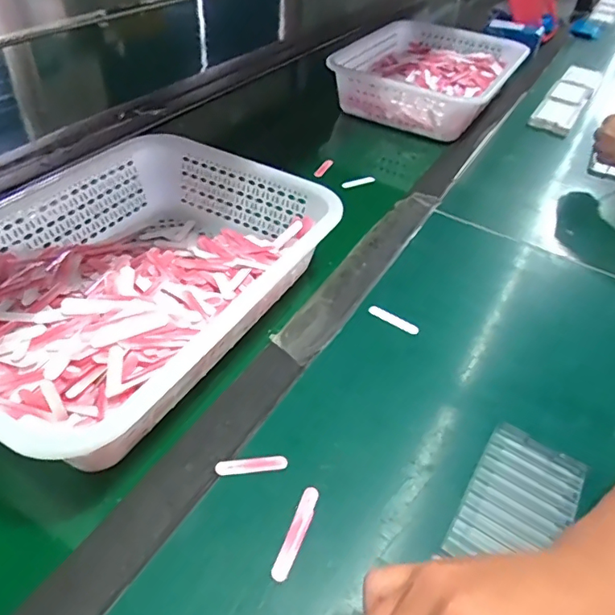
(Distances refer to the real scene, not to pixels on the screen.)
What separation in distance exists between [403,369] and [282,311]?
14.1 cm

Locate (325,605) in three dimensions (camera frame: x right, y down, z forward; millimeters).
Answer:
(11, 181, 306)

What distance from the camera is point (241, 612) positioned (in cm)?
30.2

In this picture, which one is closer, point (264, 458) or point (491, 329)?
point (264, 458)

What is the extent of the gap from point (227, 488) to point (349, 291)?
24.2 centimetres

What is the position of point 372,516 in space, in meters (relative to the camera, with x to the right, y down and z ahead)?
(0.045, 0.144, 0.349)

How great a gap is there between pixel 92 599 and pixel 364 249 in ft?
1.342

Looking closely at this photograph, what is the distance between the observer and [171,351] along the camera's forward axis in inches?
14.95

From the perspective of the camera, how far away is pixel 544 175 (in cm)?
77.4

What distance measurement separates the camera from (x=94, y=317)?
38.5 centimetres

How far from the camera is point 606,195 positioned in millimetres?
727

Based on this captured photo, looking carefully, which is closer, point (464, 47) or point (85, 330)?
point (85, 330)

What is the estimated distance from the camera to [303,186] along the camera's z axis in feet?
1.711

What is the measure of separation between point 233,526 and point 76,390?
0.145m

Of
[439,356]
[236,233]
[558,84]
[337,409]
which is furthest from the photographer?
[558,84]

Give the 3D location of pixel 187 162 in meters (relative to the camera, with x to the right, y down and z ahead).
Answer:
(-0.138, -0.168, 0.582)

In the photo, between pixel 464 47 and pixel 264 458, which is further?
pixel 464 47

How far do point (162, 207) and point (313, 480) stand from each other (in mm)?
379

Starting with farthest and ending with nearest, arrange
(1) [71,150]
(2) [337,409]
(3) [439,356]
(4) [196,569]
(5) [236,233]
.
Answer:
(1) [71,150]
(5) [236,233]
(3) [439,356]
(2) [337,409]
(4) [196,569]

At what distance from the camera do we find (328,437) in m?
0.393

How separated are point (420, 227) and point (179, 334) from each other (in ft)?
1.116

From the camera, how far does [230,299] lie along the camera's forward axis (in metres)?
0.447

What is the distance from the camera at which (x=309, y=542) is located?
33.3 cm
